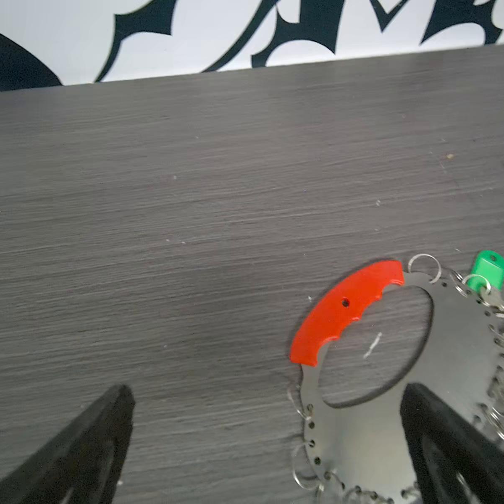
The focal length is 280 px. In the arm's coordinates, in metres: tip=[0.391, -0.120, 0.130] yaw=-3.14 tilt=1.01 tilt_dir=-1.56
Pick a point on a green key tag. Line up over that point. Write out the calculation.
Green key tag: pixel (491, 265)
Where the gripper would land: (264, 412)
Gap right in the image ≈ 0.188 m
Gap up in the image ≈ 0.099 m
Image right, in the arm's axes = (cos(yaw), sin(yaw)) = (cos(-3.14), sin(-3.14)) = (-1.000, -0.002)
Image up, in the arm's axes = (-sin(yaw), cos(yaw)) = (0.002, -1.000)
Move = gap right * image right + gap up * image up = 0.188 * (-1.000, -0.002) + 0.099 * (0.002, -1.000) = (-0.188, -0.099) m
New position = tip + move = (0.391, -0.120) + (-0.188, -0.099) = (0.203, -0.219) m
Distance to move = sqrt((-0.188)^2 + (-0.099)^2) = 0.212 m
Already lined up (within 0.02 m)? 0.212 >= 0.02, so no
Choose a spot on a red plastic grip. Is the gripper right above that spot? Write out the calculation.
Red plastic grip: pixel (339, 308)
Where the gripper would land: (264, 412)
Gap right in the image ≈ 0.058 m
Gap up in the image ≈ 0.065 m
Image right, in the arm's axes = (cos(yaw), sin(yaw)) = (cos(-3.14), sin(-3.14)) = (-1.000, -0.002)
Image up, in the arm's axes = (-sin(yaw), cos(yaw)) = (0.002, -1.000)
Move = gap right * image right + gap up * image up = 0.058 * (-1.000, -0.002) + 0.065 * (0.002, -1.000) = (-0.058, -0.065) m
New position = tip + move = (0.391, -0.120) + (-0.058, -0.065) = (0.333, -0.185) m
Distance to move = sqrt((-0.058)^2 + (-0.065)^2) = 0.087 m
Lined up (within 0.02 m)? 0.087 >= 0.02, so no
